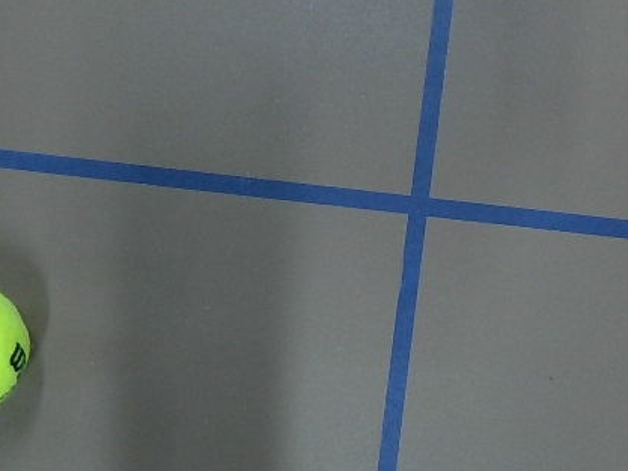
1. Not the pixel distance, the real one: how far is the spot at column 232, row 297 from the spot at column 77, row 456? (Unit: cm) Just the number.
12.2
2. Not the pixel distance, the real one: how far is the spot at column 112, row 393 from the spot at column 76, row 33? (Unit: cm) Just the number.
19.7
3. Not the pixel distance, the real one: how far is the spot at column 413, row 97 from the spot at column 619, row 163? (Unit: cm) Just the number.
11.6
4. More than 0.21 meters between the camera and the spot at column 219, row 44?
yes
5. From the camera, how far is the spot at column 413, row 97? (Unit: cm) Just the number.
37.4
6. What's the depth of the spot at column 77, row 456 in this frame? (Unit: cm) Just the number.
38.2
